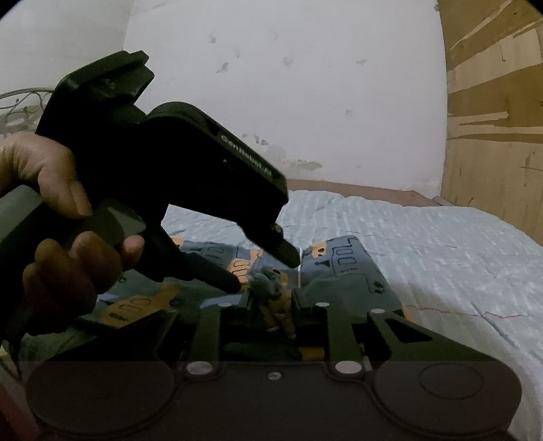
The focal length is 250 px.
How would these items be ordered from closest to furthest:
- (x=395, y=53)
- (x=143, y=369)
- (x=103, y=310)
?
(x=143, y=369) < (x=103, y=310) < (x=395, y=53)

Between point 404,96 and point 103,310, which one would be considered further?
point 404,96

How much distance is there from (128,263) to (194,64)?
1.755 metres

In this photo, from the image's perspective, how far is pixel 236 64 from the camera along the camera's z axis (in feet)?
4.289

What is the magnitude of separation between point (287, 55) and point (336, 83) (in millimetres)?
338

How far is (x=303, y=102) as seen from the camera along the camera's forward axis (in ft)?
4.295

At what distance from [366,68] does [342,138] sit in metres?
0.465

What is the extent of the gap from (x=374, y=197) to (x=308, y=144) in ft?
1.841

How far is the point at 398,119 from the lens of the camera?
121.0 cm

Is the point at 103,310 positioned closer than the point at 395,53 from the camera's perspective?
Yes

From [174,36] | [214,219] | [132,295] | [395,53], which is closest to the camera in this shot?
[132,295]

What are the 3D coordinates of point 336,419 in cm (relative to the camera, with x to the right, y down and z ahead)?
(1.2, 3.6, 3.9)

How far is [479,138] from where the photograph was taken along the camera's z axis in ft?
2.614

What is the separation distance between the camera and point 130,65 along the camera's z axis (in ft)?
0.350

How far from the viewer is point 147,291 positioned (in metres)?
0.191

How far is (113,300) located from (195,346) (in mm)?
150

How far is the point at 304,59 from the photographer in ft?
3.997

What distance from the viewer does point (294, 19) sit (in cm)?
113.0

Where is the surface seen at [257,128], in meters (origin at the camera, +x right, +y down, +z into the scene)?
(-0.105, -0.633, 1.419)

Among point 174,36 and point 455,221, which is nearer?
point 455,221

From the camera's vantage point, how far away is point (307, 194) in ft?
1.993

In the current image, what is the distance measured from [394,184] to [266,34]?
1.200 metres

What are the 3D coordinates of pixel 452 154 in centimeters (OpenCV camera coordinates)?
(96.8, -43.4, 108.5)
